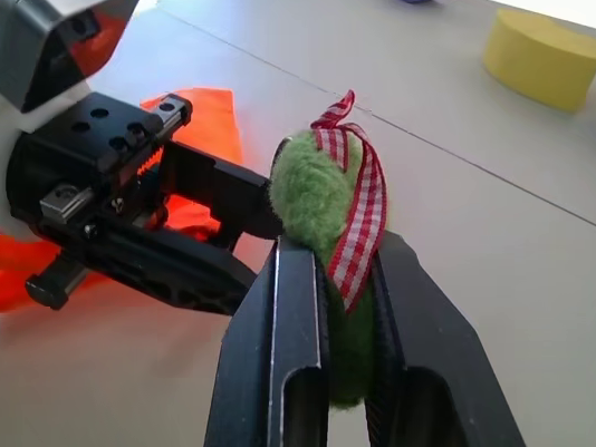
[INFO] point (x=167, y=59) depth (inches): 18.2
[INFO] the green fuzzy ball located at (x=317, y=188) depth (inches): 3.2
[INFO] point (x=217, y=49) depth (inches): 19.1
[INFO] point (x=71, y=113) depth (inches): 6.0
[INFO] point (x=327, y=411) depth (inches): 2.4
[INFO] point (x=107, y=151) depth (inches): 5.5
